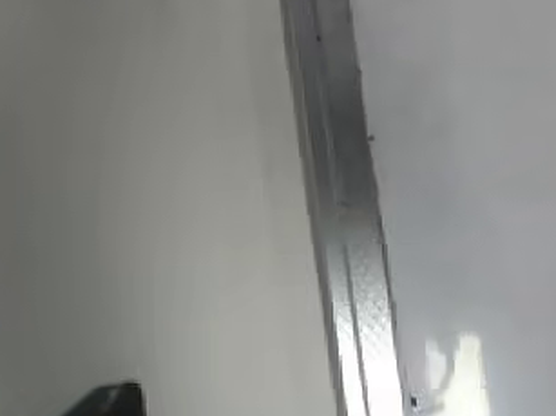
Prompt: How far does the camera sit from the spot at pixel [67, 355]? Roughly is fine.
Response: Maybe 263 millimeters.

Prompt: What is the depth value of the spot at pixel [529, 96]? Roughly is fine.
Response: Maybe 254 millimeters.

Prompt: At what distance from the camera does the spot at pixel [19, 134] appear? Roughly is fine.
Response: 262 millimeters.

